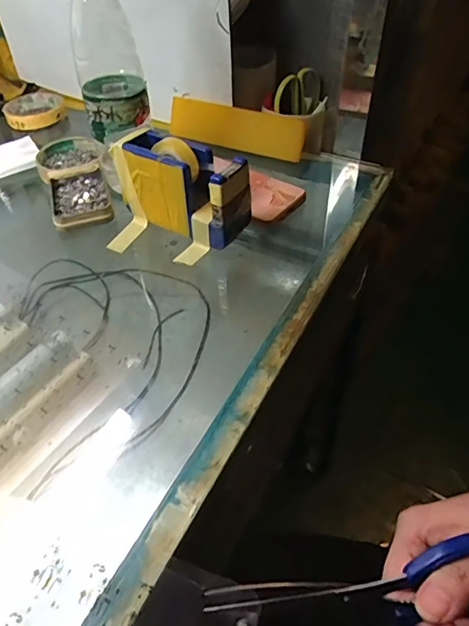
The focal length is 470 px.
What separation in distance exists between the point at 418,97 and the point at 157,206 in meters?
0.406

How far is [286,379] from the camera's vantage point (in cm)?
117.9

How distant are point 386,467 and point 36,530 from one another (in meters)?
1.024

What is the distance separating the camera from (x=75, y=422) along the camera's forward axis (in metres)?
0.331

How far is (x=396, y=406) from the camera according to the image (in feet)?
3.905

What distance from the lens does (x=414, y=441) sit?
116.6cm

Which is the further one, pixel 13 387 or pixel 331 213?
pixel 331 213

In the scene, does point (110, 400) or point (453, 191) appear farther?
point (453, 191)

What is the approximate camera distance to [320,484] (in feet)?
3.699

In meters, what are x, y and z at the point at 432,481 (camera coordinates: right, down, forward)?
(0.468, 0.394, 1.136)

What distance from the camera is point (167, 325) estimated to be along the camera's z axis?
0.617 m

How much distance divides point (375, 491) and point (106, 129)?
3.290 ft

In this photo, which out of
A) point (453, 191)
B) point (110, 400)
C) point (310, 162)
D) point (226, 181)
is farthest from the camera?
point (453, 191)

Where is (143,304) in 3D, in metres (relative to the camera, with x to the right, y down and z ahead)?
(-0.126, -0.013, 0.655)

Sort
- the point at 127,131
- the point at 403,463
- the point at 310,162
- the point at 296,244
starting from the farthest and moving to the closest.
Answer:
the point at 403,463, the point at 296,244, the point at 310,162, the point at 127,131

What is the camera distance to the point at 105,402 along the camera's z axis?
1.129 ft

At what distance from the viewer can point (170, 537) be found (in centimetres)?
28.2

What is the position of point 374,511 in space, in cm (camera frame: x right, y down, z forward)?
(31.8, 44.8, 110.2)

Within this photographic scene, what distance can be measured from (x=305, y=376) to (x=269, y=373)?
0.849m

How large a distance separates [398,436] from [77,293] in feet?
2.885

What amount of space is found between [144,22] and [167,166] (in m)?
0.267

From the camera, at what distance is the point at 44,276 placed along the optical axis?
2.094 ft

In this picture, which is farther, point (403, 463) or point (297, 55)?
point (403, 463)
